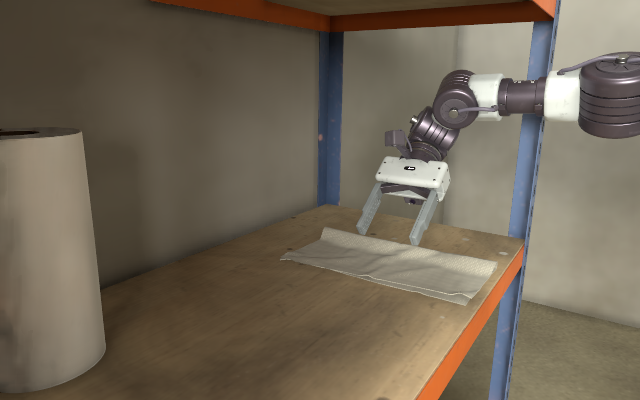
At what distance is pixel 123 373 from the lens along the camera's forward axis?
17.78 inches

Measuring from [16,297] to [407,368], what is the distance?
1.203ft

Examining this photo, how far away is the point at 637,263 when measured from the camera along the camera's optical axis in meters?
1.549

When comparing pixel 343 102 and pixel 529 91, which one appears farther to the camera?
pixel 343 102

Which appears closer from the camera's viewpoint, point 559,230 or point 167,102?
point 167,102

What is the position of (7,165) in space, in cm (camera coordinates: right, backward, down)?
(-25.3, -37.5, -2.8)

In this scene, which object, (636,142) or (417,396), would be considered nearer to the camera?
(417,396)

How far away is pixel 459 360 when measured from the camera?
540mm

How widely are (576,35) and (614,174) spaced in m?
0.474

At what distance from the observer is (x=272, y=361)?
0.475 meters

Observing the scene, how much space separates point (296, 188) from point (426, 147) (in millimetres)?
328

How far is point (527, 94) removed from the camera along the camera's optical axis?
2.269ft

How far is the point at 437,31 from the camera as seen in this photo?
1539mm

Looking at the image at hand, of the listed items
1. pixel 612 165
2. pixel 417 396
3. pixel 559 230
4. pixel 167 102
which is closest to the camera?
pixel 417 396

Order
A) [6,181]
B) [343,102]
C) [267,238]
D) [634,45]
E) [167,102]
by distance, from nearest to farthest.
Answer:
[6,181] → [167,102] → [267,238] → [343,102] → [634,45]

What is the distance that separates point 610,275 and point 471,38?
0.968m

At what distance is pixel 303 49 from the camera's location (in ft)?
3.089

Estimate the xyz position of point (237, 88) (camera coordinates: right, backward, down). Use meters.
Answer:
(-0.143, -0.801, -0.193)

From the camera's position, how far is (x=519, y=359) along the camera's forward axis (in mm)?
1395

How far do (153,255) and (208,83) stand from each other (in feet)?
0.934

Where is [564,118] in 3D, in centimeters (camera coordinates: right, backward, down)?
(36.0, -68.2, -12.0)

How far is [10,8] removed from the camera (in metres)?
0.498

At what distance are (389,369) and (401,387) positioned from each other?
0.029m
